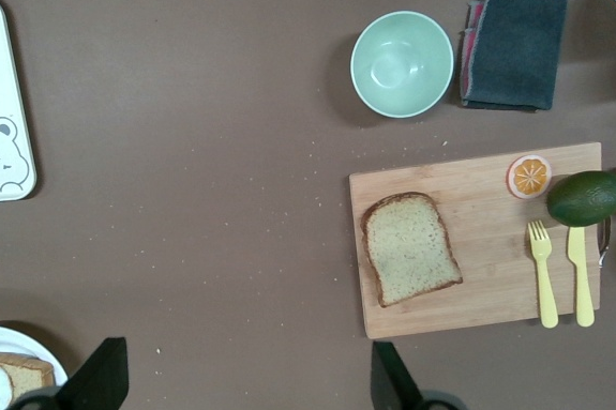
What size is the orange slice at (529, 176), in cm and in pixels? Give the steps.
Real span ≈ 5.8 cm
Endpoints: (507, 176), (551, 176)
Span in pixels = 551 - 507 = 44 px
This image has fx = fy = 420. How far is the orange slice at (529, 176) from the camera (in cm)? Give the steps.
Depth = focal length × real span / span in pixels = 420 × 5.8 / 44 = 55.4 cm
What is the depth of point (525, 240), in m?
0.559
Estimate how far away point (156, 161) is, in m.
0.559
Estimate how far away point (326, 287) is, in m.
0.591
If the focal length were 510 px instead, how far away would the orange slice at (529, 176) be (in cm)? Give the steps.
Depth = focal length × real span / span in pixels = 510 × 5.8 / 44 = 67.2 cm
